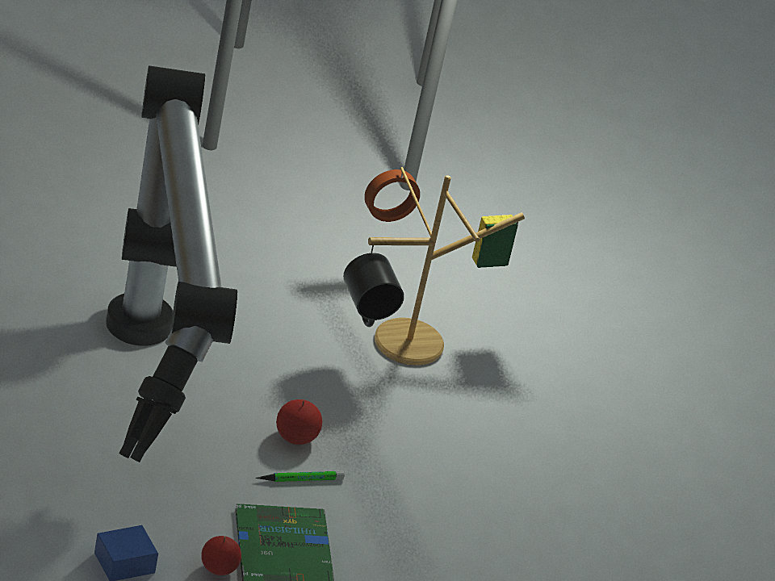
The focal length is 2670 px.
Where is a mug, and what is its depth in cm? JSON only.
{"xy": [373, 287], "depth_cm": 452.3}
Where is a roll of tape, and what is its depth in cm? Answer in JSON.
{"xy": [397, 211], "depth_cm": 467.7}
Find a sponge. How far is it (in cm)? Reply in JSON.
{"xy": [494, 243], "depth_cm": 455.2}
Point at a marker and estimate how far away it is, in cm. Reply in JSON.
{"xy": [304, 476], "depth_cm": 428.2}
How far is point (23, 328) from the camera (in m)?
4.476
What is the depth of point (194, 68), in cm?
522.6
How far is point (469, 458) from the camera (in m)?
4.412
